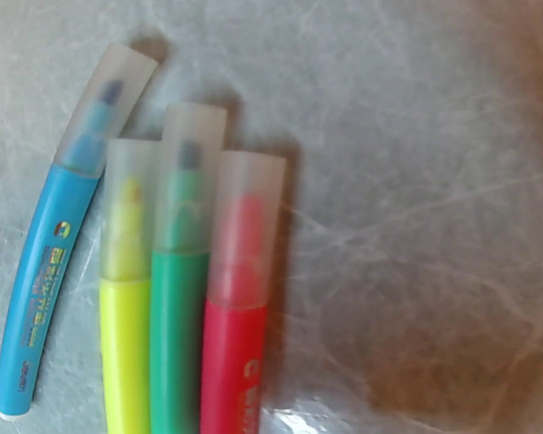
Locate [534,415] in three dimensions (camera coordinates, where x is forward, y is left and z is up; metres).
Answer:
(0.094, -0.079, -0.056)

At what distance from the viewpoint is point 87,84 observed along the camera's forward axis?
0.346 ft

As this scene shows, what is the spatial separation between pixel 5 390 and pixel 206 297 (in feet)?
0.276

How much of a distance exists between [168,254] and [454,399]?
0.086 meters

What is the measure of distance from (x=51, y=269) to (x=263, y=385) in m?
0.070

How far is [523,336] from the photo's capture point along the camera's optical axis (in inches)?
3.73

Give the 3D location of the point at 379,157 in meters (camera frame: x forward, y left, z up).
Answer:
(0.099, -0.026, 0.015)

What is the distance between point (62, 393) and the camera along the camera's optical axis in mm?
121

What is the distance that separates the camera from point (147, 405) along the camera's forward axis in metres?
0.105

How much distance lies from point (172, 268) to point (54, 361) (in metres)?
0.065

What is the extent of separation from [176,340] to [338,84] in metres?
0.075

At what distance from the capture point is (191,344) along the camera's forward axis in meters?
0.101

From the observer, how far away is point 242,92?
104 mm

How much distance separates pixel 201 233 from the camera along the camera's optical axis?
99 millimetres

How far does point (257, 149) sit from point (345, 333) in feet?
0.169

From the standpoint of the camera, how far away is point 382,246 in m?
0.100

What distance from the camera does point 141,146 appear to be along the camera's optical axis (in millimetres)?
101

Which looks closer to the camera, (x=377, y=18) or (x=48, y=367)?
(x=377, y=18)

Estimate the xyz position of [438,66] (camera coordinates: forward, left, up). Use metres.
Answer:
(0.095, -0.042, 0.040)

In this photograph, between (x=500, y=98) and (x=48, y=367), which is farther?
(x=48, y=367)
